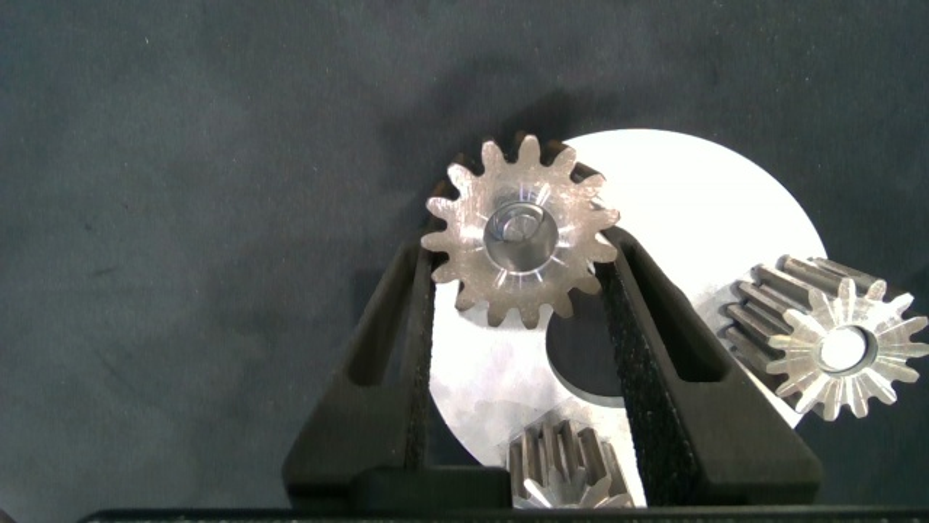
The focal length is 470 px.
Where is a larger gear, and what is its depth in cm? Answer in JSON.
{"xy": [518, 250], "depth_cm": 10.2}
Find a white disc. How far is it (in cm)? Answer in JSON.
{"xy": [697, 189], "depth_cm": 14.5}
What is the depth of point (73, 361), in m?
0.185
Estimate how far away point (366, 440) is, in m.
0.068
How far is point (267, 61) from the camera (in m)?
0.151
